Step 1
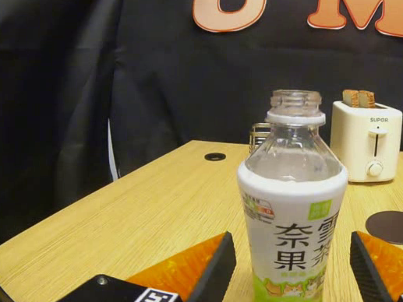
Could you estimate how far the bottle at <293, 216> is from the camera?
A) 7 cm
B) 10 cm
B
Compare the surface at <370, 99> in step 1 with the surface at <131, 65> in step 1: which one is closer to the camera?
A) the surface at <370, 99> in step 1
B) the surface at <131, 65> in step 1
A
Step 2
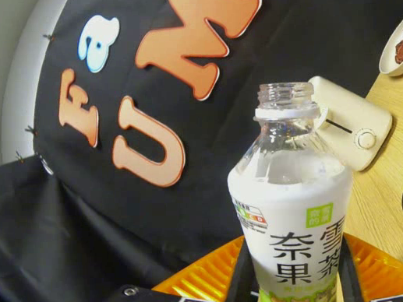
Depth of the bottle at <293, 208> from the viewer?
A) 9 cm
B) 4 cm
A
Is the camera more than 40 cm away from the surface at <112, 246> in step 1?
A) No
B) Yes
A
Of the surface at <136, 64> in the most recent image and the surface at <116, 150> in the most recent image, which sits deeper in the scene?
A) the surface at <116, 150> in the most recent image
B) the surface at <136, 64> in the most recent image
A
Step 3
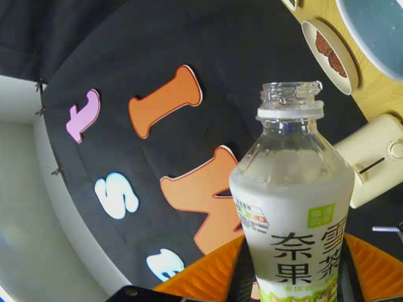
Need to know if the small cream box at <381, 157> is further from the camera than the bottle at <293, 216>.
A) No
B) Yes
B
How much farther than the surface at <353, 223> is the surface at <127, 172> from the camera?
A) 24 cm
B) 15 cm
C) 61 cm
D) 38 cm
D
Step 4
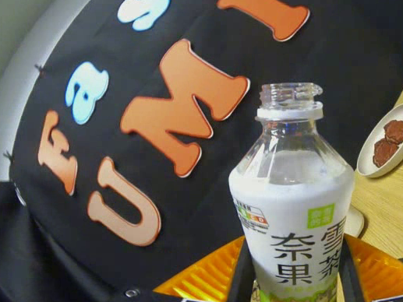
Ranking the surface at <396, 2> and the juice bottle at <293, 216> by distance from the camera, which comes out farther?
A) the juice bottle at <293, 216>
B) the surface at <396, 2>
B
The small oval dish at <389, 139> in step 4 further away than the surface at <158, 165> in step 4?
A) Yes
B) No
B
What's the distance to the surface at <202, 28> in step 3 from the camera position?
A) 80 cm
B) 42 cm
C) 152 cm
A
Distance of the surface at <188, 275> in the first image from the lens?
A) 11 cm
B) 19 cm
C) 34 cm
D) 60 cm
A
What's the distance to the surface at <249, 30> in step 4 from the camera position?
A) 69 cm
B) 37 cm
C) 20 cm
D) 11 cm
A
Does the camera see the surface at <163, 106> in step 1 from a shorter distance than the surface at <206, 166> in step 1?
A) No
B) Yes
A
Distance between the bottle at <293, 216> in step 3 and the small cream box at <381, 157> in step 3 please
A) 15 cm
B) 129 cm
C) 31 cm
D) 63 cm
C
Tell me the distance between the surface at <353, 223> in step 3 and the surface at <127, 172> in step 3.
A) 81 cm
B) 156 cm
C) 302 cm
A
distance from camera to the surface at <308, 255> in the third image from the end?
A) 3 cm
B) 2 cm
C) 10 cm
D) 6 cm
C
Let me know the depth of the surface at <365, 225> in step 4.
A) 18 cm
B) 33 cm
B
